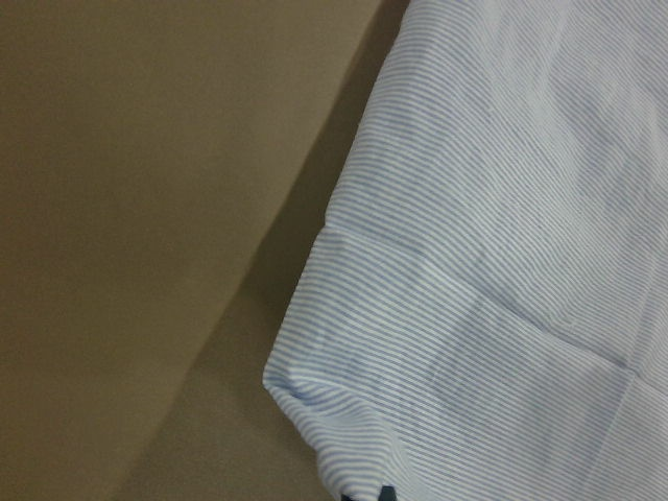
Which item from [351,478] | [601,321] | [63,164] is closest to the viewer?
[351,478]

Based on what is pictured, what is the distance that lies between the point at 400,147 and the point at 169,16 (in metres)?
0.099

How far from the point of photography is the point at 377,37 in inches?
8.30

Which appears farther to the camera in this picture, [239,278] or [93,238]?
[239,278]

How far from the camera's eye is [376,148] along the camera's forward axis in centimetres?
19.7

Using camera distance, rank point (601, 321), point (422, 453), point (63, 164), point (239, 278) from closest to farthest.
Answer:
1. point (63, 164)
2. point (239, 278)
3. point (422, 453)
4. point (601, 321)

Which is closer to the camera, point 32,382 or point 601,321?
point 32,382

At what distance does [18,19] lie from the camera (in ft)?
0.506

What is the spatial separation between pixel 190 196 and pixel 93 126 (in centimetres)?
3.9

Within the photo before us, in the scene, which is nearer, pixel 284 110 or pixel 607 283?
pixel 284 110

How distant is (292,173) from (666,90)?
0.254 meters

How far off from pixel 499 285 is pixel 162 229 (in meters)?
0.155

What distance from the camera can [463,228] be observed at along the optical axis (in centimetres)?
21.8

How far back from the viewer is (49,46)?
158mm

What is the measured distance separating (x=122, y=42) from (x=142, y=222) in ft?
0.206

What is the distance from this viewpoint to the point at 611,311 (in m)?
0.271

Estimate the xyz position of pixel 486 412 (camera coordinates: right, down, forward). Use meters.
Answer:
(0.074, 0.077, 0.234)

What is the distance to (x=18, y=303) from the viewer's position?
15.8 centimetres

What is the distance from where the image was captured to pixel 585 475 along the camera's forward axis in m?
0.267

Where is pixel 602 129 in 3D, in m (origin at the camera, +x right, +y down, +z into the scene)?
(0.150, -0.069, 0.271)

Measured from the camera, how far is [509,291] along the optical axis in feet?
0.778

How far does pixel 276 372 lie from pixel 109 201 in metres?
0.084

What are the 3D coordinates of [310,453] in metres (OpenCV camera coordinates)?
(-0.010, 0.084, 0.205)
